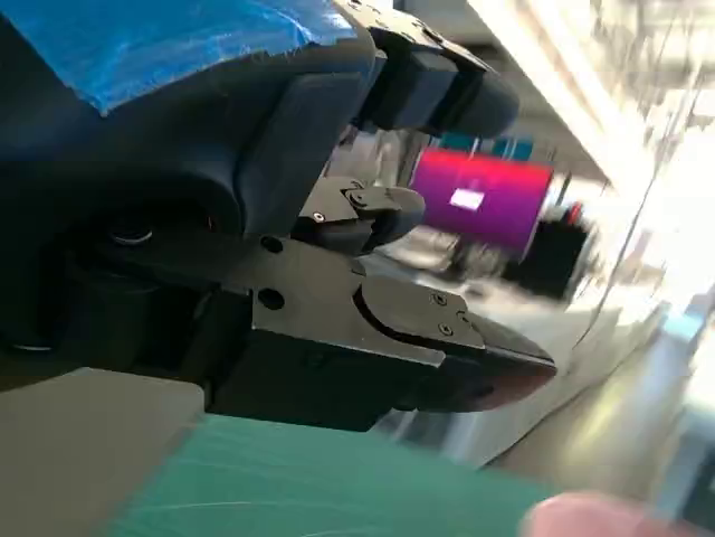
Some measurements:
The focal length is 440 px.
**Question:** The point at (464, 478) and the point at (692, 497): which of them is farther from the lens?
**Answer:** The point at (692, 497)

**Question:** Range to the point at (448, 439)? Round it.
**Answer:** 55 inches

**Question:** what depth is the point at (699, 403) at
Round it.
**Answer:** 37 inches

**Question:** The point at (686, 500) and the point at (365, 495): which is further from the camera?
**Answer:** The point at (686, 500)

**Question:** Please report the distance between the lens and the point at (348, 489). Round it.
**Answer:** 16 inches

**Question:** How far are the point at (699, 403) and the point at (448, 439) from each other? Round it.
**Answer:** 27 inches

